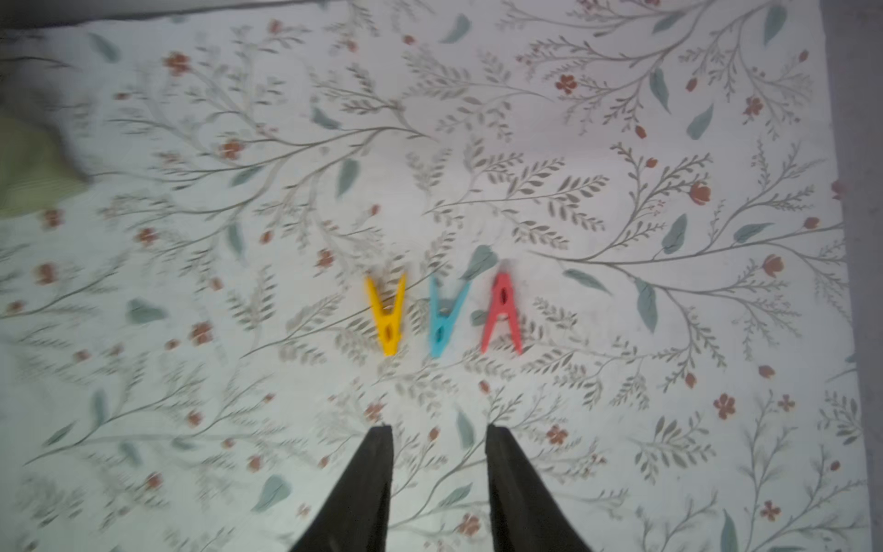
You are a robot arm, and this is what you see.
> Is it true that advancing the gripper 0.09 metres would make its fingertips undershoot the red clothespin near (504, 292)?
yes
> Express, in the camera's frame, the shift needed to bring the yellow clothespin near (387, 320) to the location of the red clothespin near (504, 292): left/right, up/down, forward/back. Round it.
right 0.08 metres, then up 0.02 metres, then forward 0.00 metres
> Imagine sliding the red clothespin near (504, 292) to where the teal clothespin near (439, 320) is: how far left/right, up/down and forward/back does it go, by the camera's axes? Round it.
left 0.05 metres, then down 0.02 metres, then back 0.00 metres
